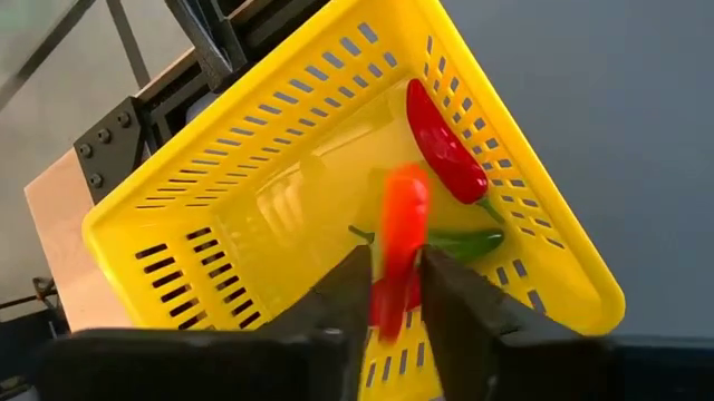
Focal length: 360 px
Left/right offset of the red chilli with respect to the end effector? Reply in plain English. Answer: It comes to 2.3cm right.
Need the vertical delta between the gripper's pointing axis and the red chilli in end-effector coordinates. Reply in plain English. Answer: Estimate: 2.9cm up.
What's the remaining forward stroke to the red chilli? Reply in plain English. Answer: Approx. 4.3cm.
